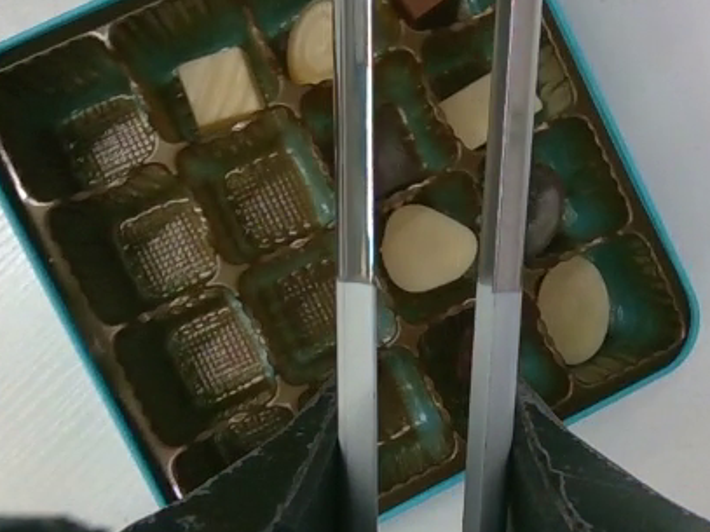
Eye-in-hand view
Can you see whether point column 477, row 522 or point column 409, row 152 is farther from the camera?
point column 409, row 152

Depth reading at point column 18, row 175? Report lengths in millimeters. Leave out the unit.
240

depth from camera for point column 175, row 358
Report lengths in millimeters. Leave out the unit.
258

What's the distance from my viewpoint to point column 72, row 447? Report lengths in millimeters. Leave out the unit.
292

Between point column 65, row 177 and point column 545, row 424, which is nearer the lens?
point column 545, row 424

